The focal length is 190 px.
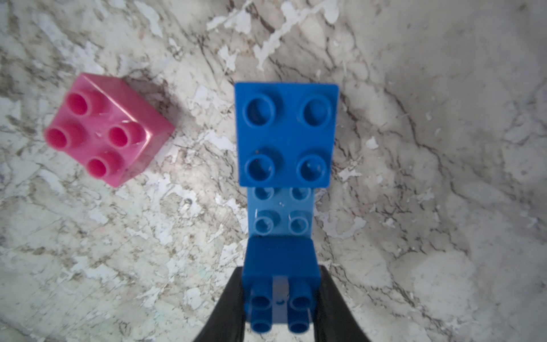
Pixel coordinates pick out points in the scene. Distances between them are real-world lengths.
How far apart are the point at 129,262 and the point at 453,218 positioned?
205 mm

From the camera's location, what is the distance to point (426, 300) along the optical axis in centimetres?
14.1

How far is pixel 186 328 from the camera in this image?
13.8 centimetres

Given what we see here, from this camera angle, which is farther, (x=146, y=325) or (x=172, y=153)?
(x=146, y=325)

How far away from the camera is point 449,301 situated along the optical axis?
0.467ft

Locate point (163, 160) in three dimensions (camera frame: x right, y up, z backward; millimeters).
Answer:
(-59, 5, -101)

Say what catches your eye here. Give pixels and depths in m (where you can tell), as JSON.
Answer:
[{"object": "square blue brick", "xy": [281, 258]}, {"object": "longer blue brick", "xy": [281, 213]}, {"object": "pink brick", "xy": [109, 130], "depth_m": 0.073}]

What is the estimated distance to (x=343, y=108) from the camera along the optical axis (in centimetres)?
9.7

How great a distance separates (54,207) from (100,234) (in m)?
0.026

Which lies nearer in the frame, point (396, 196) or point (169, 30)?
point (169, 30)

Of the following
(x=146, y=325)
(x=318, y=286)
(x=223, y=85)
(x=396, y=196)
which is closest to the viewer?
(x=318, y=286)

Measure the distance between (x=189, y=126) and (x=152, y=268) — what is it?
8.9 centimetres

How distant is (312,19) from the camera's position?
0.085 metres

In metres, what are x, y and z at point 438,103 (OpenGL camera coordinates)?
(0.084, 0.032, -0.098)

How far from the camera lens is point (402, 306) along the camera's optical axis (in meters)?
0.142

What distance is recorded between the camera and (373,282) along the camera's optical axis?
13.3 cm

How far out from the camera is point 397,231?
0.398 ft

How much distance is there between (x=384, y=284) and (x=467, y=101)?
0.116 meters
